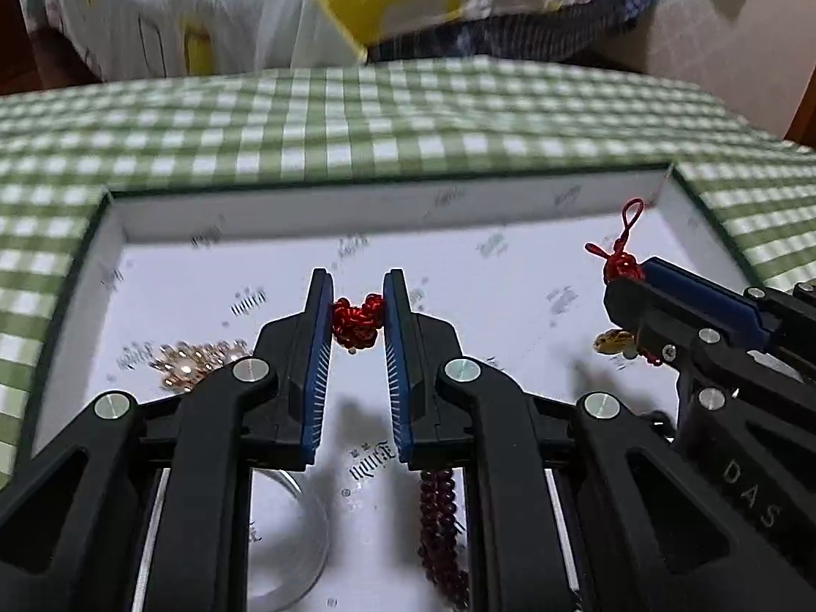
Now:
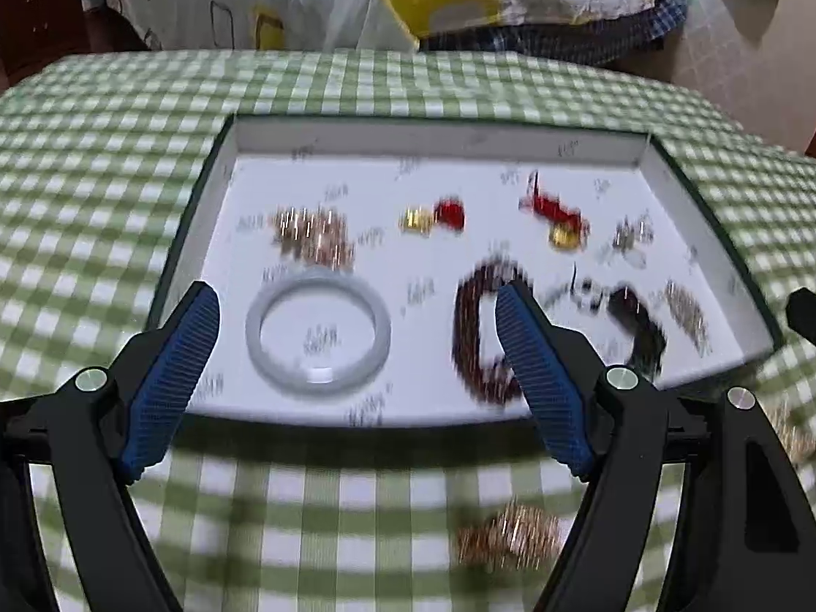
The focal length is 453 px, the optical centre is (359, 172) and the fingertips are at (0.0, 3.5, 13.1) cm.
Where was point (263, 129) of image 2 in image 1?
[155, 209]
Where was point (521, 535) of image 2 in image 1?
out of view
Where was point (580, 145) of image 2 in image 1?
[582, 191]
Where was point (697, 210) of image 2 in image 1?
[727, 257]
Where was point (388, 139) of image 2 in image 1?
[324, 211]
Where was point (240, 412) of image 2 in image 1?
out of view
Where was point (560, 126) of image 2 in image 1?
[556, 168]
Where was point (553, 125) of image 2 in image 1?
[547, 168]
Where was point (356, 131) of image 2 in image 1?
[280, 204]
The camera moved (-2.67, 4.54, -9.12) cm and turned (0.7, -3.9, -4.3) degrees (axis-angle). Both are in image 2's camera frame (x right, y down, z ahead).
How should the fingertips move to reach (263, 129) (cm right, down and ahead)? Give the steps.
In image 1: (155, 209)
Lens distortion: too large to triangulate
Depth by eye ~ 31.2 cm
Right of the camera ~ -6.7 cm
Down from the camera ~ -3.1 cm
From the fingertips = (right, down, depth) - fingertips = (-6.7, -3.1, 31.2) - (0.0, 3.5, 13.1) = (-6.7, -6.6, 18.1) cm
If I closed now, would that point be between the fingertips? no
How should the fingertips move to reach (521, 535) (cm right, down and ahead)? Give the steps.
In image 1: out of view, so can't triangulate
Depth by eye ~ 12.6 cm
Right of the camera ~ 6.4 cm
Down from the camera ~ 14.3 cm
From the fingertips = (right, down, depth) - fingertips = (6.4, 14.3, 12.6) - (0.0, 3.5, 13.1) = (6.4, 10.8, -0.5) cm
If I closed now, would that point be between the fingertips? no
